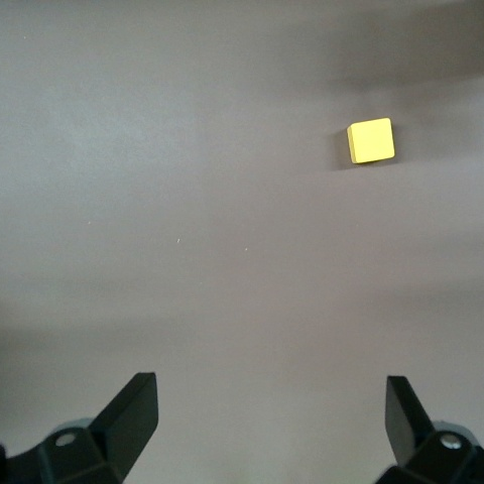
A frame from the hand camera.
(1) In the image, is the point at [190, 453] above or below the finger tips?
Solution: Below.
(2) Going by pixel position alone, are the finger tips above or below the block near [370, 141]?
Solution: Below.
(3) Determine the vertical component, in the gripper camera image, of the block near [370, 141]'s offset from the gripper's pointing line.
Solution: Up by 5.9 inches.
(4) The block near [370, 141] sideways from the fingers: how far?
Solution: Right by 4.0 inches.
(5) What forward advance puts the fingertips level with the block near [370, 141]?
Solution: Approximately 13.7 inches.
